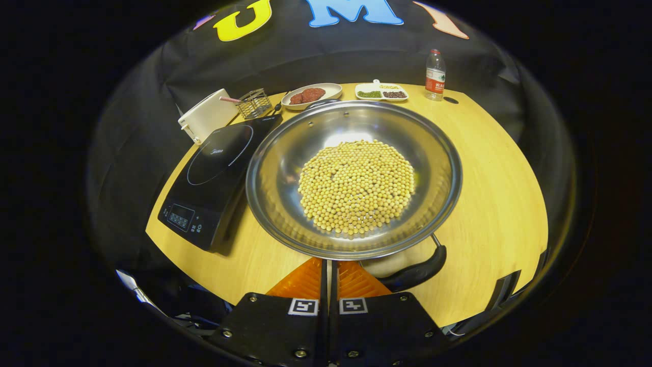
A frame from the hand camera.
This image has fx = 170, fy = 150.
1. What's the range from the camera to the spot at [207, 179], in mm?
About 258 mm.
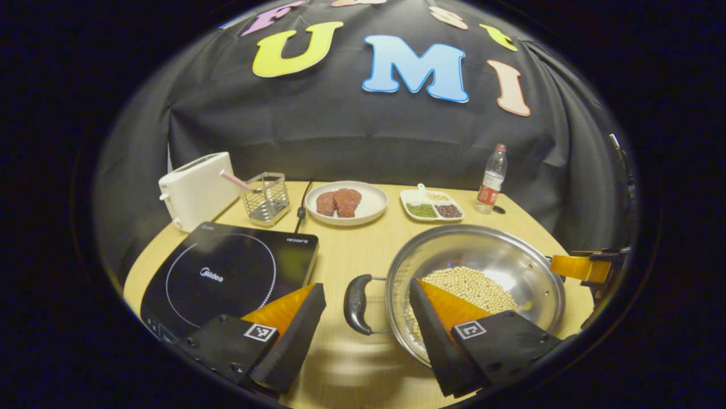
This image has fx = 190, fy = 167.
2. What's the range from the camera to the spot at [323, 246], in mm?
About 348 mm.
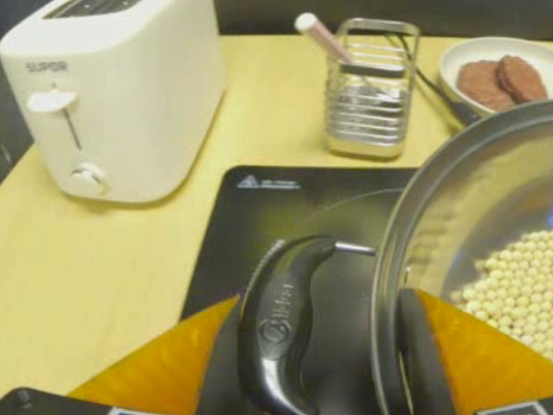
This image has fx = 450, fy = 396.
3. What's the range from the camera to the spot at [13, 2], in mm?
About 580 mm.
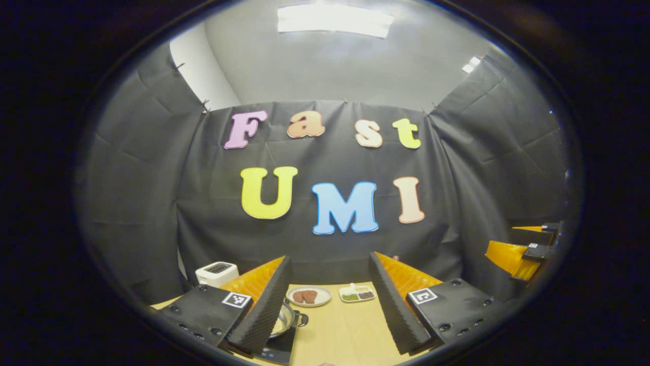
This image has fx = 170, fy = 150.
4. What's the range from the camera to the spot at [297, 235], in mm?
About 866 mm.
